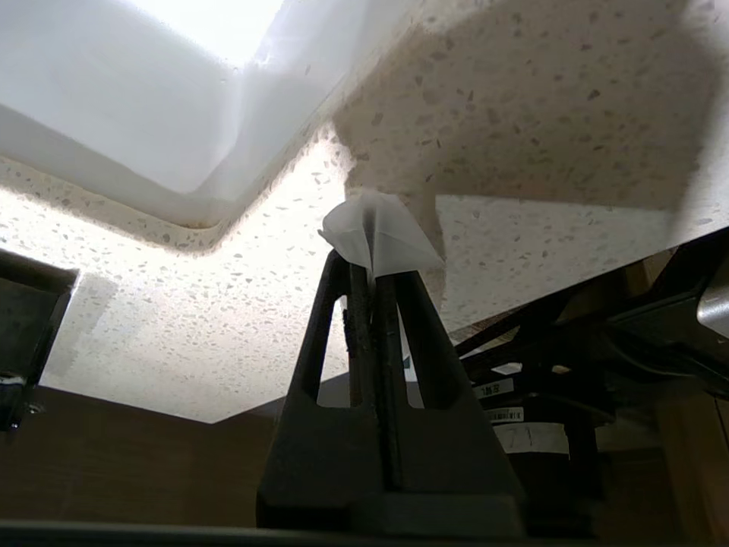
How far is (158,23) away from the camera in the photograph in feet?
0.766

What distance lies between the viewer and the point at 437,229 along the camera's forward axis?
185 millimetres

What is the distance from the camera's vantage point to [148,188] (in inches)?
8.30

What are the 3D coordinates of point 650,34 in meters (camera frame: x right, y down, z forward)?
(0.064, -0.054, 0.117)

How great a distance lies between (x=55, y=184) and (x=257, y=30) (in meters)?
0.125

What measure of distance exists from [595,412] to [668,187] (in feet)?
0.830

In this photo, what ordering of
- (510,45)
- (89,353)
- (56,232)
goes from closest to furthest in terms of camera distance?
(510,45) → (56,232) → (89,353)

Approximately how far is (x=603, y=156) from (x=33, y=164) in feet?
0.667

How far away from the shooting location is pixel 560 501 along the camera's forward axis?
1.128ft

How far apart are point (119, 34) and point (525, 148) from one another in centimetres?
19.3

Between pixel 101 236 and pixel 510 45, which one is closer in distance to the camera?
pixel 510 45

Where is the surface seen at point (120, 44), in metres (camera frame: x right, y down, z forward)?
(-0.113, -0.107, 0.222)

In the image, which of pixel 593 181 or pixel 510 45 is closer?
pixel 510 45

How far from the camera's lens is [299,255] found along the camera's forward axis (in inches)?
8.02

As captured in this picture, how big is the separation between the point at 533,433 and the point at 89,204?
31.2 cm

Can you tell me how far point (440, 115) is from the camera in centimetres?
14.0

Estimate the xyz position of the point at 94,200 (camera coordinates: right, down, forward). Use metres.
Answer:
(-0.111, -0.030, 0.196)

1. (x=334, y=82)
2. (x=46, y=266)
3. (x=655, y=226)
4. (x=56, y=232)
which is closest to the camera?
(x=334, y=82)

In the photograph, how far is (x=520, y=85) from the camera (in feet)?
0.426

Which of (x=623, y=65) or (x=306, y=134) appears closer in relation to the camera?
(x=623, y=65)

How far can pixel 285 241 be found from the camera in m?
0.195

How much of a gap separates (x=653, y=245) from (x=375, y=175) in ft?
0.351

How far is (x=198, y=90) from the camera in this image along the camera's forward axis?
0.241 meters
